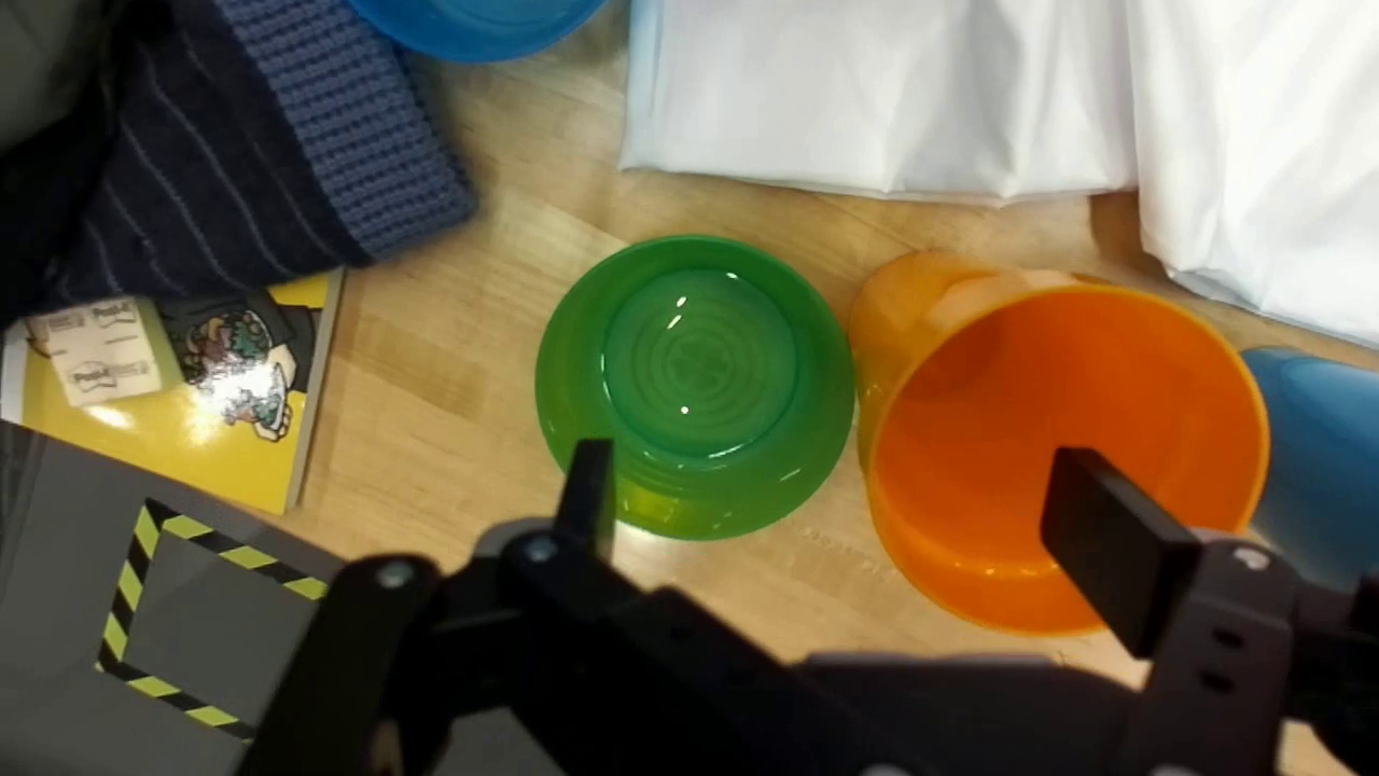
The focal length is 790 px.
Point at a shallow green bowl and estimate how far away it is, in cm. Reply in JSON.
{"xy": [699, 365], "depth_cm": 33.9}
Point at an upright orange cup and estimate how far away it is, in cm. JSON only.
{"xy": [1022, 410], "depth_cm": 29.3}
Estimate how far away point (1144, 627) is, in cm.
12.8
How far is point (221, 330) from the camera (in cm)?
34.6
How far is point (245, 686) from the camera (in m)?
1.68
